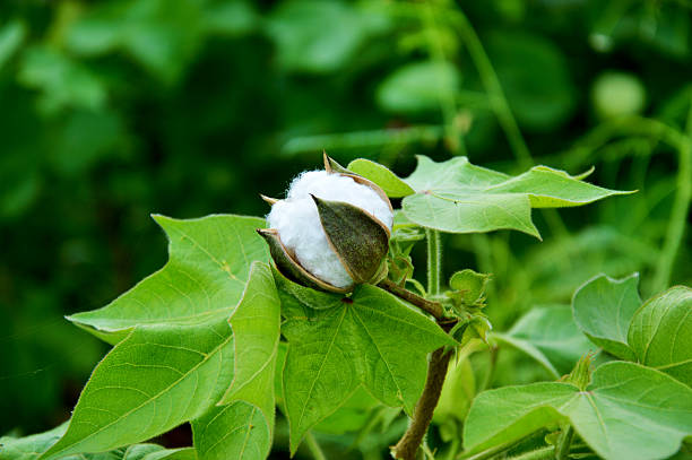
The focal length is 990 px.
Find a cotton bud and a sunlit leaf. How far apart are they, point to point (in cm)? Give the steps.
Cotton bud: at (330, 230), depth ≈ 30.7 cm
Sunlit leaf: at (489, 197), depth ≈ 33.5 cm
Offset in the image plane ≈ 5.4 cm
Depth offset = 33.5 − 30.7 = 2.8 cm
Straight-line distance = √(offset in the image plane² + depth offset²) = √(5.4² + 2.8²) = 6.1 cm
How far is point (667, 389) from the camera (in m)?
0.307
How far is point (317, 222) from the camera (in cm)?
30.9
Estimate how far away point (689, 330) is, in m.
0.330
